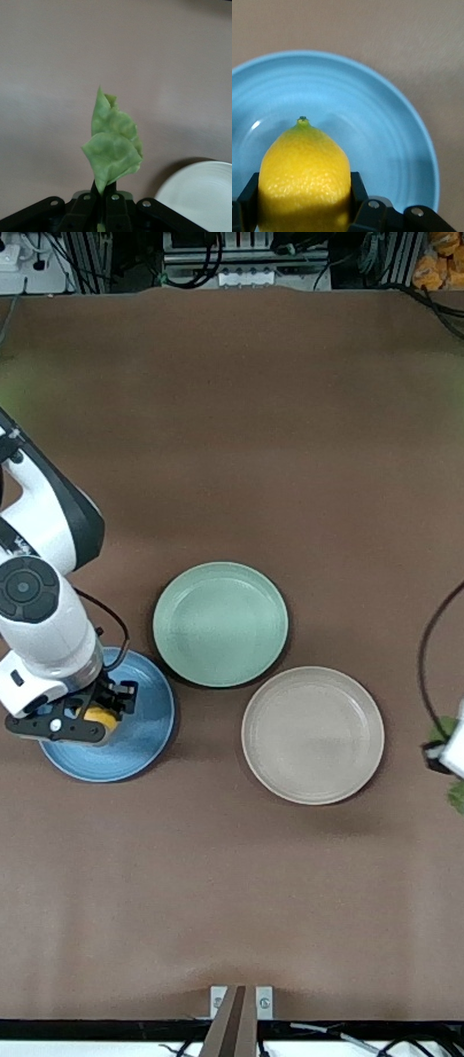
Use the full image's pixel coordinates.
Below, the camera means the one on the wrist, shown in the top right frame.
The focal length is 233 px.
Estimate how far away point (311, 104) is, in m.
0.180
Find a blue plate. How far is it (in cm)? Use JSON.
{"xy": [375, 120], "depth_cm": 17.7}
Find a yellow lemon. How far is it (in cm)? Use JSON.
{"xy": [304, 168], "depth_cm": 12.7}
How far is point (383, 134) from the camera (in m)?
0.177
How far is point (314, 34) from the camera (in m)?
0.189
